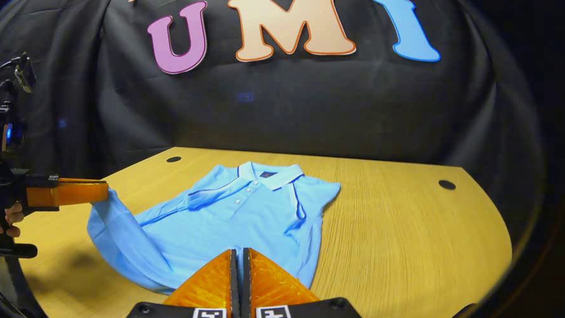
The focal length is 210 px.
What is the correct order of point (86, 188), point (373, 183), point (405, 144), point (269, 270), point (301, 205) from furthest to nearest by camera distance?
point (405, 144) → point (373, 183) → point (301, 205) → point (86, 188) → point (269, 270)

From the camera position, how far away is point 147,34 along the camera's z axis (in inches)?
21.26

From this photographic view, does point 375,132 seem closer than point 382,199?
No

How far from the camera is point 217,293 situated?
0.077m

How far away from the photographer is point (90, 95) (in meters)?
0.566

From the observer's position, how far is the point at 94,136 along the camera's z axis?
0.633 meters

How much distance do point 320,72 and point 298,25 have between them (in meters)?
0.183

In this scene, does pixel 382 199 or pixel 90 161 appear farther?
pixel 90 161

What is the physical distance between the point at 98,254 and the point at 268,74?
0.663m

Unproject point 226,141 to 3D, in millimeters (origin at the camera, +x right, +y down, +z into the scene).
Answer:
(-200, -72, 717)

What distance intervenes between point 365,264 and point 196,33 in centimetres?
82.1

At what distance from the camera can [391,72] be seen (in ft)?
1.599

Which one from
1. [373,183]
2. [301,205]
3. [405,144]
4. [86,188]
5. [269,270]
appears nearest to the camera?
[269,270]

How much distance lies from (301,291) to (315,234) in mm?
207

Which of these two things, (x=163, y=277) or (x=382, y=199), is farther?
(x=382, y=199)

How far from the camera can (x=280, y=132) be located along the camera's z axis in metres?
0.654

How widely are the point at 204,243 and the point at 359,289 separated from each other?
23.3 centimetres

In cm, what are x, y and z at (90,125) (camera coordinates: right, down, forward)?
(-84.9, -18.5, 60.2)

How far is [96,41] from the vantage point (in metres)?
0.498

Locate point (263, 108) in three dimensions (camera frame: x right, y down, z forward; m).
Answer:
(-0.055, -0.184, 0.631)

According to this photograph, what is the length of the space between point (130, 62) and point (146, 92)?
19.6 centimetres

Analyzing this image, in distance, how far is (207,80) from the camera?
2.027 ft

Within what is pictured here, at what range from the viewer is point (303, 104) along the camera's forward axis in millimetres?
599
